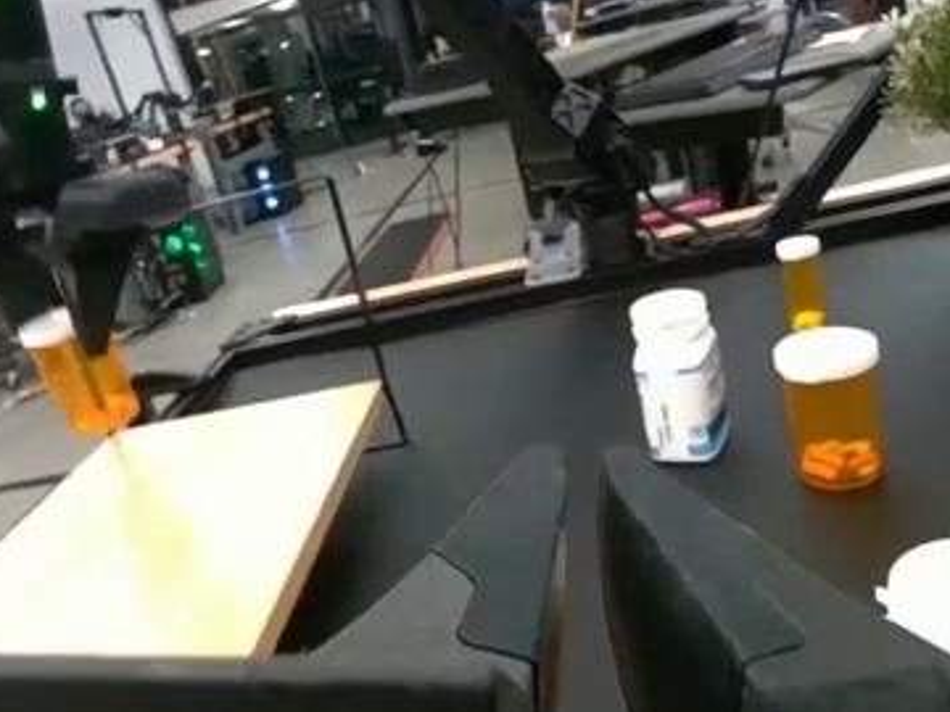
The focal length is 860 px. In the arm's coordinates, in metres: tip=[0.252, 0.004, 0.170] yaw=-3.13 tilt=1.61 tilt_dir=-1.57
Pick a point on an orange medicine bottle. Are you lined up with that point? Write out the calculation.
Orange medicine bottle: pixel (77, 370)
Where the gripper would land if lowered straight down: below the image
Offset right in the image: about -0.260 m
Offset up in the image: about 0.343 m
Image right, in the arm's axes = (cos(yaw), sin(yaw)) = (cos(-3.13), sin(-3.13)) = (-1.000, -0.012)
Image up, in the arm's axes = (-sin(yaw), cos(yaw)) = (0.012, -1.000)
Move = offset right * image right + offset up * image up = -0.260 * (-1.000, -0.012) + 0.343 * (0.012, -1.000) = (0.264, -0.340) m
New position = tip + move = (0.252, 0.004) + (0.264, -0.340) = (0.516, -0.336) m
Length of the move = sqrt(0.264^2 + (-0.340)^2) = 0.430 m
Lined up (within 0.02 m)? 0.430 >= 0.02, so no
